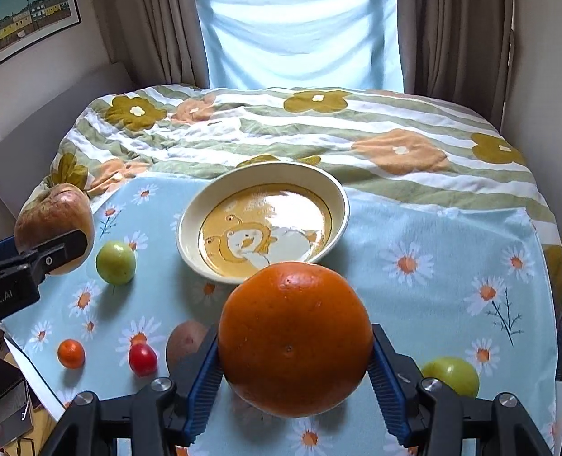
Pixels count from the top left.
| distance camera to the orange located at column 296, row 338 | 8.0cm |
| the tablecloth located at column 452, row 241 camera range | 28.8cm |
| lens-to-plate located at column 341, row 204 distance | 30.8cm |
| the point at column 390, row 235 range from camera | 30.7cm |
